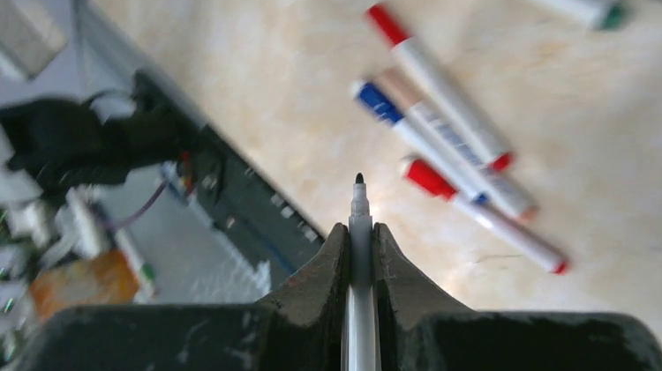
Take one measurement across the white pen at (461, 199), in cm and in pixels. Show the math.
Actual size ≈ 11.2 cm
Edge pixels: (403, 161), (566, 270)
Size in the image = √((566 − 403)² + (270 − 161)²) = 196 px
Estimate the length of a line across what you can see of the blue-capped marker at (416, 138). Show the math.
Actual size ≈ 11.2 cm
Edge pixels: (354, 82), (485, 201)
Size in the image = √((485 − 354)² + (201 − 82)²) = 177 px
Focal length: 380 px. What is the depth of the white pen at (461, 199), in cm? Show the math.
Distance = focal length × actual size ÷ size in the image = 380 × 11.2 ÷ 196 = 21.7 cm
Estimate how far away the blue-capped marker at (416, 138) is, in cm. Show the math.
Distance = focal length × actual size ÷ size in the image = 380 × 11.2 ÷ 177 = 24.0 cm
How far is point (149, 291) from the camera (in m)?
0.670
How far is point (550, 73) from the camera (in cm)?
18.3
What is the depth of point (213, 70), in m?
0.373
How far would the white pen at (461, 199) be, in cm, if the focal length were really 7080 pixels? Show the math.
Distance = focal length × actual size ÷ size in the image = 7080 × 11.2 ÷ 196 = 404.6 cm
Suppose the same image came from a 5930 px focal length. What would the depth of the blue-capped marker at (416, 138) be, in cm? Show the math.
Distance = focal length × actual size ÷ size in the image = 5930 × 11.2 ÷ 177 = 375.2 cm
